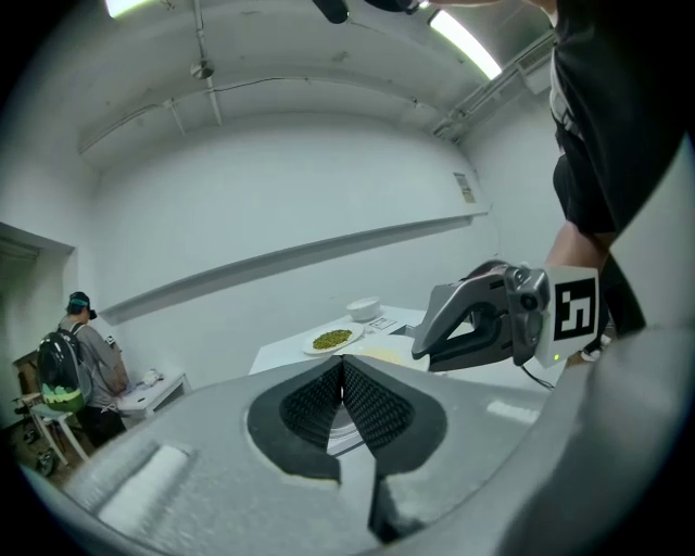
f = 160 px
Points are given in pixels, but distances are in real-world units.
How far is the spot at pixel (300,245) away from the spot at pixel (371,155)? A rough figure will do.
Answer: About 1.4 m.
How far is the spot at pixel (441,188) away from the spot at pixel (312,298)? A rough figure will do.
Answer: About 2.3 m.
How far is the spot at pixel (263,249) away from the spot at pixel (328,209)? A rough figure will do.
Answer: About 0.7 m.
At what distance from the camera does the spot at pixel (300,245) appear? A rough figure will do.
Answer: About 1.3 m.
